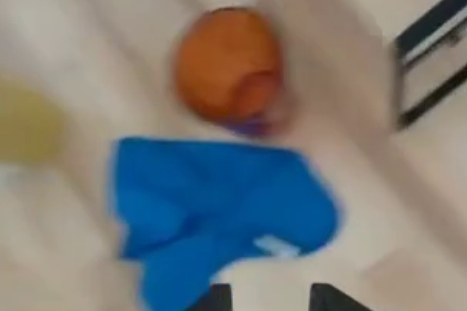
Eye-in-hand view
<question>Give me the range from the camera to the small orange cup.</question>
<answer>36.1 centimetres</answer>
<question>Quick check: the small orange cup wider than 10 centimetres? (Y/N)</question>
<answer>N</answer>
